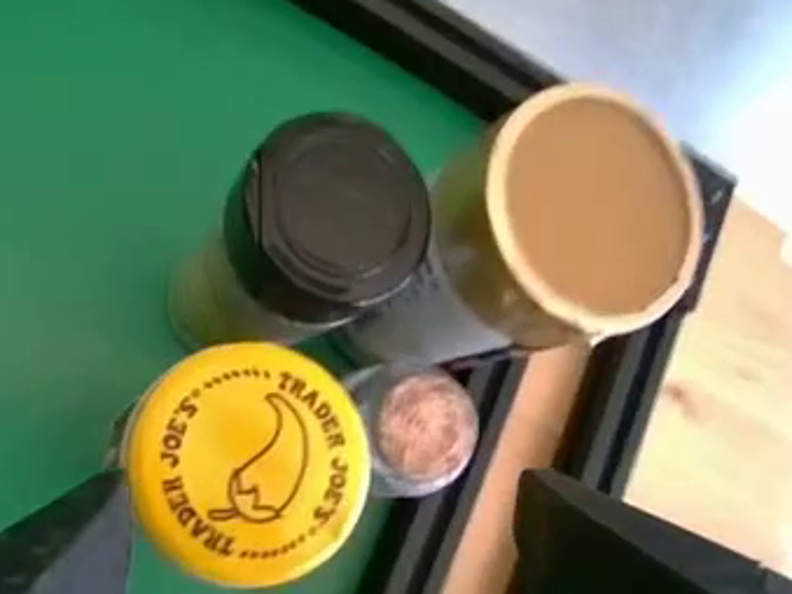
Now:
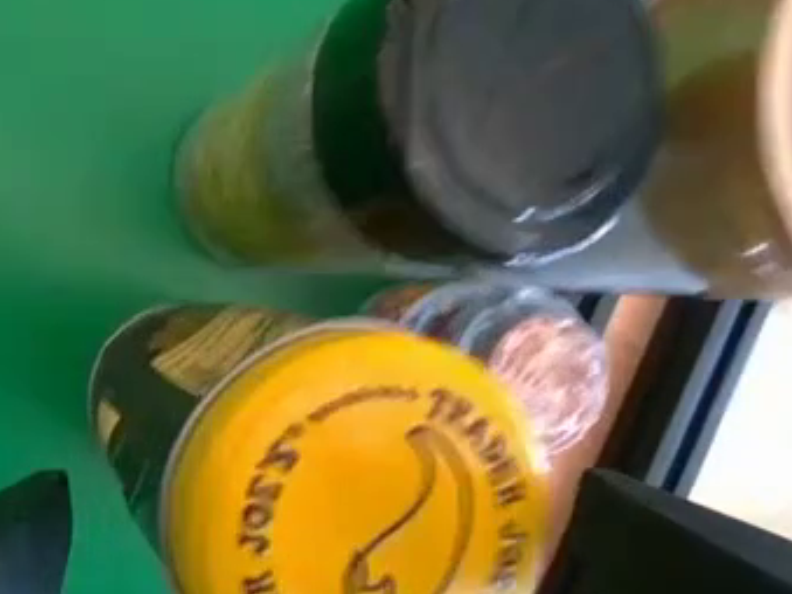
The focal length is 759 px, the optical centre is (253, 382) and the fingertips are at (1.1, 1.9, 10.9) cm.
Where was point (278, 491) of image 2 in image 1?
[185, 428]
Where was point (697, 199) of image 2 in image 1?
[479, 280]
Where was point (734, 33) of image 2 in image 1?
[476, 178]
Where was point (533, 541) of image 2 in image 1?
[354, 473]
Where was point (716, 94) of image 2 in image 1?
[473, 213]
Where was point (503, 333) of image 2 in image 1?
[392, 387]
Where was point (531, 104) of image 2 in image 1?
[348, 217]
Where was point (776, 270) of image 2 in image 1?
[526, 314]
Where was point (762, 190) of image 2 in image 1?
[501, 264]
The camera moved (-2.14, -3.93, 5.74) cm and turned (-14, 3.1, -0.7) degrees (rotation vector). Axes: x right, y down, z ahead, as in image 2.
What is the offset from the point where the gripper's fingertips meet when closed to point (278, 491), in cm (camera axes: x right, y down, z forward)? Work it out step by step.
In image 1: (185, 428)
Lens distortion: small
Corrected for the turn = (185, 428) rotated by (14, -3.1, 0.7) degrees = (142, 239)
Shift in y = 239 − 491 = -252 px
Pixels from centre = 239 − 382 = -143 px
Depth = (focal length × move down − pixels from centre × move ahead) ÷ shift = (759 × (-3.93) − (-143) × 5.74) ÷ (-252) = (-2982.87 − (-820.82)) ÷ (-252) = -2162.05 ÷ (-252) = 8.6 cm
Right of the camera = (x − centre x) × depth ÷ focal length = (278 − 253) × 8.6 ÷ 759 = 0.3 cm
Down from the camera = (y − centre y) × depth ÷ focal length = (491 − 382) × 8.6 ÷ 759 = 1.2 cm
Offset = (right, down, depth) − fingertips = (0.3, 1.2, 8.6) − (1.1, 1.9, 10.9) = (-0.8, -0.7, -2.3) cm
Is that point where the fingertips would close? maybe
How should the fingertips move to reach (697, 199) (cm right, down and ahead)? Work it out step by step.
In image 1: (479, 280)
Lens distortion: small
Corrected for the turn = (479, 280) rotated by (14, -3.1, 0.7) degrees = (450, 87)
Shift in x = 450 − 697 = -247 px
Pixels from centre = 450 − 253 = 197 px
Depth = (focal length × move right − pixels from centre × move ahead) ÷ shift = (759 × (-2.14) − 197 × 5.74) ÷ (-247) = (-1624.26 − 1130.78) ÷ (-247) = -2755.04 ÷ (-247) = 11.2 cm
Right of the camera = (x − centre x) × depth ÷ focal length = (697 − 253) × 11.2 ÷ 759 = 6.6 cm
Down from the camera = (y − centre y) × depth ÷ focal length = (199 − 382) × 11.2 ÷ 759 = -2.7 cm
Offset = (right, down, depth) − fingertips = (6.6, -2.7, 11.2) − (1.1, 1.9, 10.9) = (5.5, -4.6, 0.3) cm
Is that point where the fingertips would close? no
